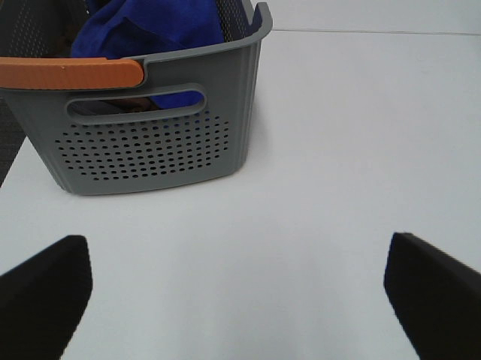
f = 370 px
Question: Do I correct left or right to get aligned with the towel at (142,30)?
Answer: Left.

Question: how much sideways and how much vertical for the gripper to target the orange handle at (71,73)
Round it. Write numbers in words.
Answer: Left: five inches, up: one inch.

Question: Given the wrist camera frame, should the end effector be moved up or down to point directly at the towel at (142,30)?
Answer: Up.

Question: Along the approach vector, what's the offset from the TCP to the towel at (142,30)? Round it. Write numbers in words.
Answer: Fifteen inches.

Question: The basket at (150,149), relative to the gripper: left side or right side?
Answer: Left.

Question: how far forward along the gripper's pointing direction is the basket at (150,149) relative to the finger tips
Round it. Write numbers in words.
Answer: Ten inches.

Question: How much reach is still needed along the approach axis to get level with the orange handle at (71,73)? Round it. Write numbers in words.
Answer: Eight inches.

